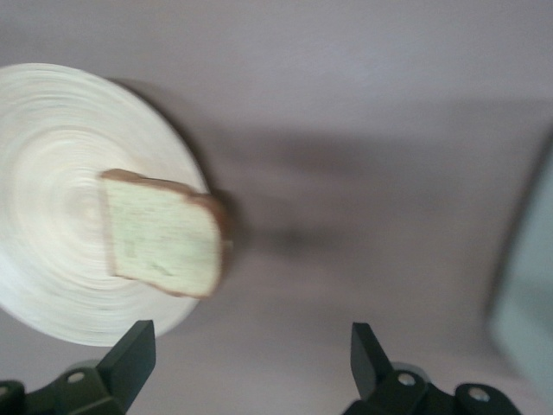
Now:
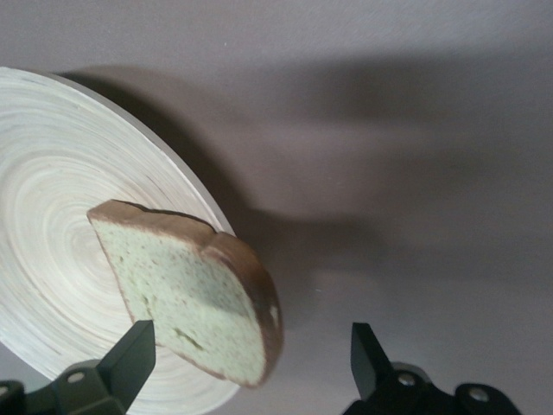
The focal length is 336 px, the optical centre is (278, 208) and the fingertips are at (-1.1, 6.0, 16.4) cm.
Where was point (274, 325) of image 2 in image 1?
[229, 252]
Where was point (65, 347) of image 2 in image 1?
[34, 287]
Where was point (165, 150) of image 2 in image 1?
[177, 139]
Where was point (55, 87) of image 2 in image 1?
[110, 88]
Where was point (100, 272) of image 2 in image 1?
[87, 225]
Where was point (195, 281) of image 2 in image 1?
[181, 221]
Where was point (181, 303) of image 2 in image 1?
[162, 240]
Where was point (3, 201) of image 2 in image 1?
[17, 158]
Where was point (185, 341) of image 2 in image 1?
[157, 270]
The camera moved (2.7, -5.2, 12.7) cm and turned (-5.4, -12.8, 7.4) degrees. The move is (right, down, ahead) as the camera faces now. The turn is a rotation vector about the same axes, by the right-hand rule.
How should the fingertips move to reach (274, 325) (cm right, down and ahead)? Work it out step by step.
Match in image 1: (229, 252)
Lens distortion: small
With the camera's turn undone = (229, 252) rotated by (5.4, 12.8, -7.4) degrees = (308, 221)
Parallax in y = 221 - 325 = -104 px
Pixels from centre = 221 - 208 = 13 px
Depth = (focal length * move down - pixels from centre * move ahead) / parallax = (336 * (-5.2) - 13 * 12.7) / (-104) = (-1747.2 - 165.1) / (-104) = -1912.3 / (-104) = 18.4 cm
Right of the camera = (x - centre x) * depth / focal length = (274 - 278) * 18.4 / 336 = -0.2 cm
Down from the camera = (y - centre y) * depth / focal length = (325 - 208) * 18.4 / 336 = 6.4 cm
Offset = (right, down, depth) - fingertips = (-0.2, 6.4, 18.4) - (-1.1, 6.0, 16.4) = (0.9, 0.4, 2.0) cm
Would the fingertips close on that exact spot? no
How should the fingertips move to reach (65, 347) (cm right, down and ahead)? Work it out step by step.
Match in image 1: (34, 287)
Lens distortion: small
With the camera's turn undone = (34, 287) rotated by (5.4, 12.8, -7.4) degrees = (145, 269)
Parallax in x = 145 - 65 = 80 px
Pixels from centre = 145 - 278 = -133 px
Depth = (focal length * move right - pixels from centre * move ahead) / parallax = (336 * 2.7 - (-133) * 12.7) / 80 = (907.2 - (-1689.1)) / 80 = 2596.3 / 80 = 32.5 cm
Right of the camera ~ -21.0 cm
Down from the camera ~ 13.7 cm
Offset = (right, down, depth) - fingertips = (-21.0, 13.7, 32.5) - (-1.1, 6.0, 16.4) = (-19.9, 7.7, 16.1) cm
Would the fingertips close on that exact spot? no
